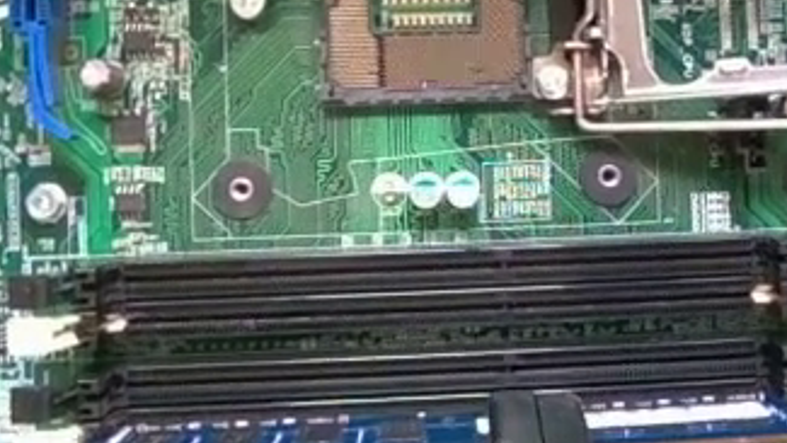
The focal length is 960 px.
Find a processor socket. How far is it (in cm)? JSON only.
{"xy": [427, 1], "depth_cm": 19.7}
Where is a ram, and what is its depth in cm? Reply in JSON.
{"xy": [296, 436], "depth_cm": 17.8}
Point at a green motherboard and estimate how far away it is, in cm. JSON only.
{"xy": [245, 93], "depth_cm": 19.5}
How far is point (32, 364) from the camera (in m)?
0.180
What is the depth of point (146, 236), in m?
0.193
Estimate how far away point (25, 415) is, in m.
0.172
